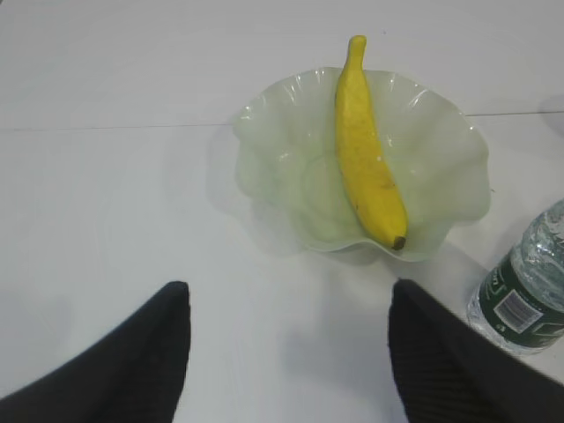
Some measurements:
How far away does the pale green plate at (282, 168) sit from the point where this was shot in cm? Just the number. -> 41.3
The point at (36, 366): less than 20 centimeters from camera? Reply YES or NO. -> NO
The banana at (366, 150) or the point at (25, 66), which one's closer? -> banana at (366, 150)
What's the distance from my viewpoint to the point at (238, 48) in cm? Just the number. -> 54.2
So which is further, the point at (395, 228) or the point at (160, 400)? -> point at (395, 228)
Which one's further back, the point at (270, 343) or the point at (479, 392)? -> point at (270, 343)
